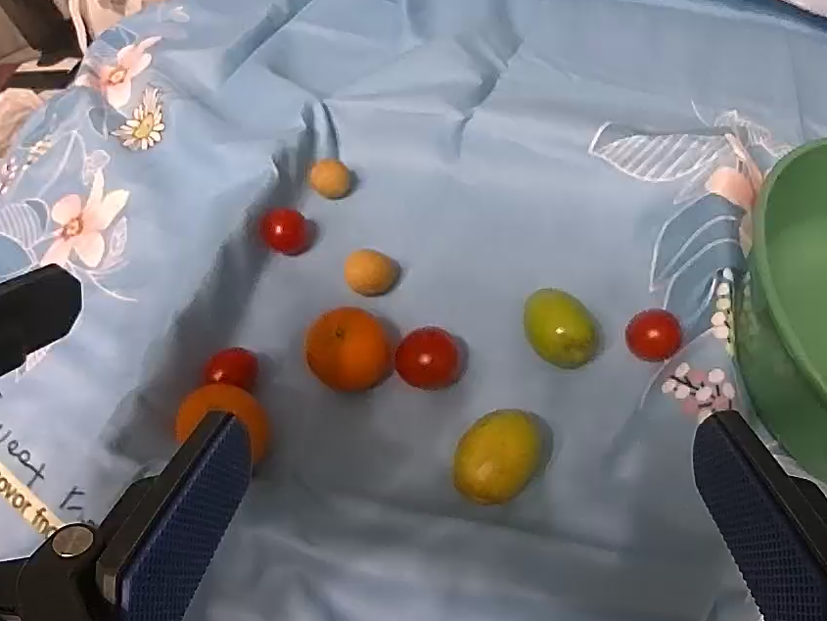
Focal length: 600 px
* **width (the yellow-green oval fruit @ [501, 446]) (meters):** 0.035
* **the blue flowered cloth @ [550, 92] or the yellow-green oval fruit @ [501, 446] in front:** yellow-green oval fruit
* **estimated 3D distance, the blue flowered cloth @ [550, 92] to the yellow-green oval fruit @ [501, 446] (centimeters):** 28.2
